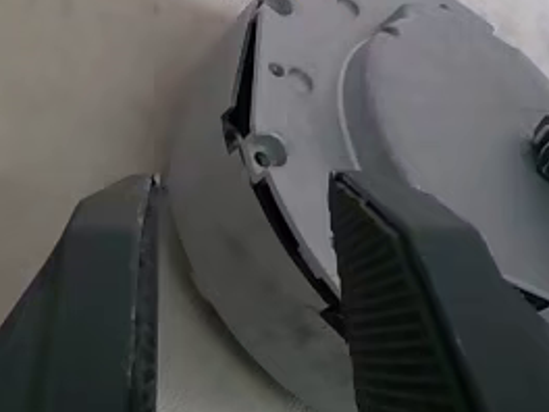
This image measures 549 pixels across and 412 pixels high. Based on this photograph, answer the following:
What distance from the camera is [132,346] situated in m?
0.067

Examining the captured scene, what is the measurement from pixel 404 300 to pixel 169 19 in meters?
0.126

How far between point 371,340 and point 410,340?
0.046 feet

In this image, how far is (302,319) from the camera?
0.133 meters

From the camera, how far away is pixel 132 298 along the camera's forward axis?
0.233ft

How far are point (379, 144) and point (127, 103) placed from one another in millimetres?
54

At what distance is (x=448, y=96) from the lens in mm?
163

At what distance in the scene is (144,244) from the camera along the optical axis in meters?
0.081

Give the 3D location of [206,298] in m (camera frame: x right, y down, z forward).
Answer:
(-0.012, 0.017, 0.148)

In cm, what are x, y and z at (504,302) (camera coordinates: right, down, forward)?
(1.9, 0.8, 7.4)

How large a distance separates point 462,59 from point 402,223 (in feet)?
0.329

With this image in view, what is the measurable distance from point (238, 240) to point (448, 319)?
0.069m

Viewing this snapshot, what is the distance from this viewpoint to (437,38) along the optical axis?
17.3 cm

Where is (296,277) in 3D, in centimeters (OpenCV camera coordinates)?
(0.3, 1.1, 13.1)

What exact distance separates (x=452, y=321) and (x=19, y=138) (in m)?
0.103

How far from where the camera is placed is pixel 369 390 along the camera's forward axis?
0.090 metres

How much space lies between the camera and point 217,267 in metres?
0.142

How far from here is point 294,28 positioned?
0.156m

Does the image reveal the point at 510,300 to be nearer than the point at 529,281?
Yes

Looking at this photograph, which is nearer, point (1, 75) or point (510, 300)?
point (510, 300)

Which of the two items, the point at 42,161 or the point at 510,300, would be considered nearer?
the point at 510,300
